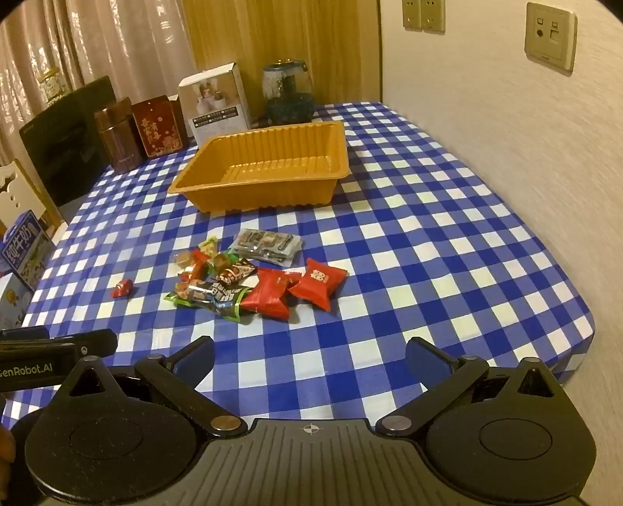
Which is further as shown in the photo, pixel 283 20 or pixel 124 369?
pixel 283 20

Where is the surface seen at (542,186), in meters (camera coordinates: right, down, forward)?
(0.326, -0.117, 0.302)

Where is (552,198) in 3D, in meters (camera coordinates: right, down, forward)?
(0.330, -0.097, 0.288)

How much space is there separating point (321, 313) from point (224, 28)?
729 mm

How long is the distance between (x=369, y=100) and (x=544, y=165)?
609 millimetres

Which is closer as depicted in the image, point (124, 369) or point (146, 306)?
point (124, 369)

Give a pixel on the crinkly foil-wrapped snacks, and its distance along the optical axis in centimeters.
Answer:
(267, 293), 29.3 centimeters

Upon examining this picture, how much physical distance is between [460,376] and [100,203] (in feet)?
2.424

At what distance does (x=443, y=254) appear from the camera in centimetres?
33.5

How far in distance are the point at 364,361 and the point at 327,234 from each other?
0.182 meters

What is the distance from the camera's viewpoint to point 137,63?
41.97 inches

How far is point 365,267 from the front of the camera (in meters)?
0.337

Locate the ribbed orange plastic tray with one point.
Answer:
(269,187)

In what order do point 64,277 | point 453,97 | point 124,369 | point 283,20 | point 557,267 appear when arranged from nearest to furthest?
point 124,369, point 557,267, point 64,277, point 453,97, point 283,20

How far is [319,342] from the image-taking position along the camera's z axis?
0.278m

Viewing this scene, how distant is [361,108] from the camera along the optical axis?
28.34 inches

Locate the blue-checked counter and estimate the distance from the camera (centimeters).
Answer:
(428,249), 34.4 centimeters

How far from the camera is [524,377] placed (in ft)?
0.210

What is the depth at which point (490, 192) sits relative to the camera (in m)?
0.414

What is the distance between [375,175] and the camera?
0.471m
